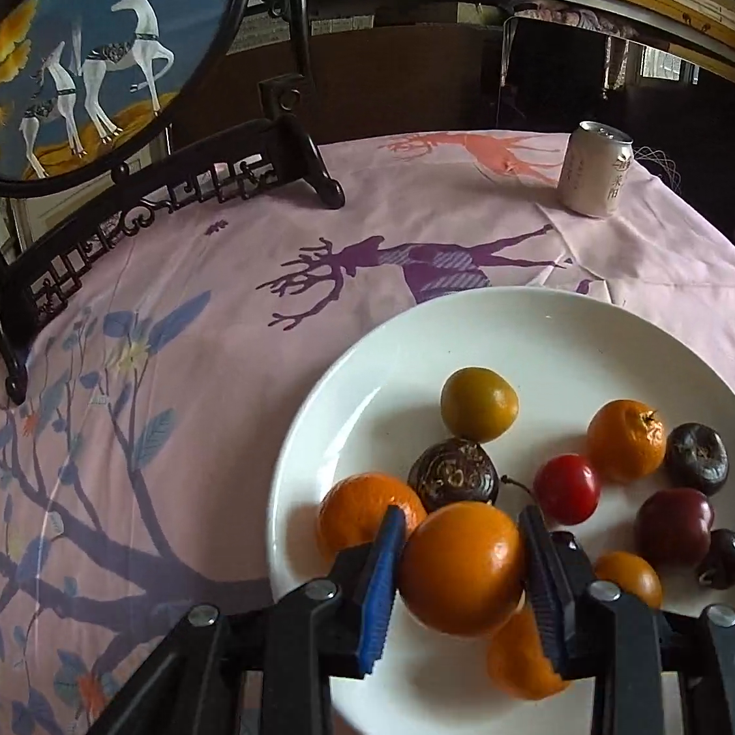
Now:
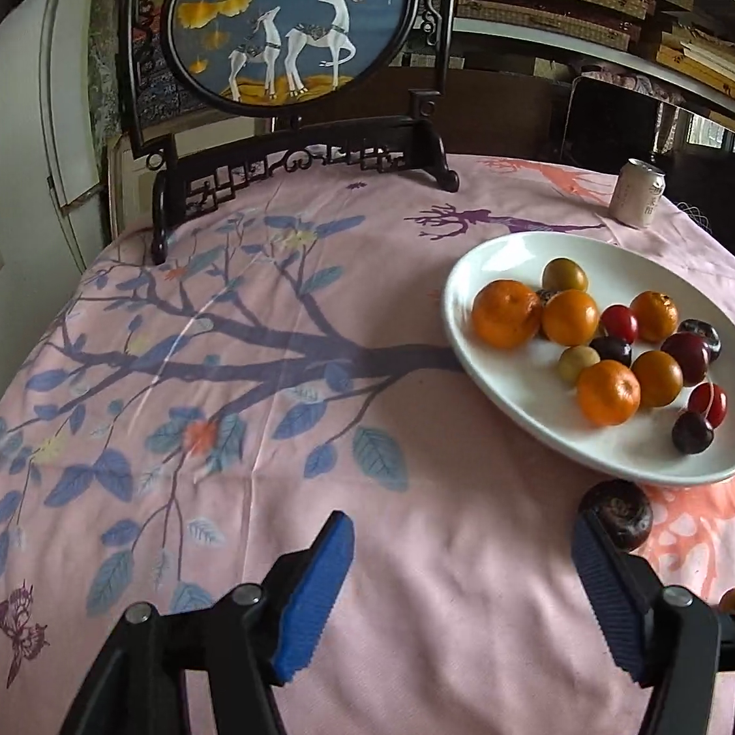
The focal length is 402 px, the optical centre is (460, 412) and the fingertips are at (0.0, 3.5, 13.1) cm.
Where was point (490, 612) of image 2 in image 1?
out of view
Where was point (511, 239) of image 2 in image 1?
[394, 324]
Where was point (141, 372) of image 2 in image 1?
[24, 591]
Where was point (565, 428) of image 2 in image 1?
[470, 705]
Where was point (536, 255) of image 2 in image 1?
[434, 349]
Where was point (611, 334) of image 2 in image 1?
[550, 520]
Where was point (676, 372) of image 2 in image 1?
[649, 581]
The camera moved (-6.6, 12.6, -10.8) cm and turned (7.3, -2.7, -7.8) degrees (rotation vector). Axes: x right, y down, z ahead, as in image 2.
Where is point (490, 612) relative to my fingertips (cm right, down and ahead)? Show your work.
In image 1: out of view, so can't triangulate
Estimated depth ~ 16.6 cm
Right of the camera ~ 1.3 cm
Down from the camera ~ 9.0 cm
From the fingertips = (right, down, depth) - fingertips = (1.3, 9.0, 16.6) - (0.0, 3.5, 13.1) = (1.3, 5.5, 3.5) cm
Between the fingers? no
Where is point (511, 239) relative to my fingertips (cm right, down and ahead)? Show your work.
In image 1: (394, 324)
Lens distortion: too large to triangulate
Estimated depth ~ 31.3 cm
Right of the camera ~ 4.3 cm
Down from the camera ~ -14.6 cm
From the fingertips = (right, down, depth) - fingertips = (4.3, -14.6, 31.3) - (0.0, 3.5, 13.1) = (4.3, -18.1, 18.2) cm
Between the fingers? no
